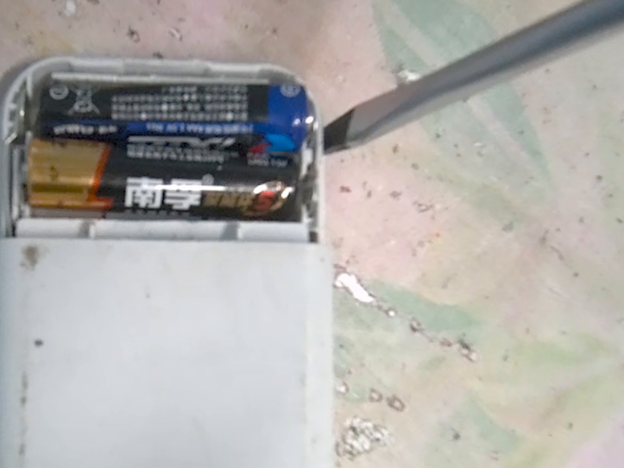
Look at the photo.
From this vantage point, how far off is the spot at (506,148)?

13.8cm.

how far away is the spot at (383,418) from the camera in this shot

11.9cm.

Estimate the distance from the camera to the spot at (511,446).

13.1cm.

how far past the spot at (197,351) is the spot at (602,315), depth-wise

6.0cm.

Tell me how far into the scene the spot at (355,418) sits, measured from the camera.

11.6cm.

